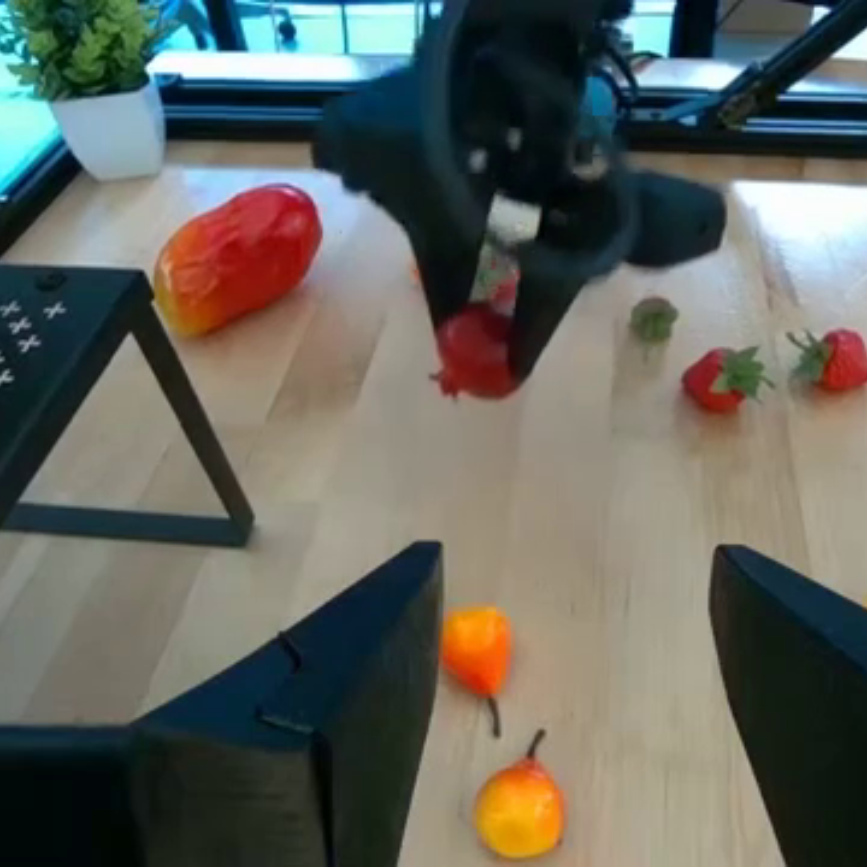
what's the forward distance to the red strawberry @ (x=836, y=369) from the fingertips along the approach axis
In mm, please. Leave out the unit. 310
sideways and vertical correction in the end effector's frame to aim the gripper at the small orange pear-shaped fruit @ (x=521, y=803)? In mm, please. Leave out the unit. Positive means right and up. -4, -152
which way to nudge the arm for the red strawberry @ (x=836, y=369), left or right right
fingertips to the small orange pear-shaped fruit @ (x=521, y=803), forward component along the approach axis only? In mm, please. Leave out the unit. 112
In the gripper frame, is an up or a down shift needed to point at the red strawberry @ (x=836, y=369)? down
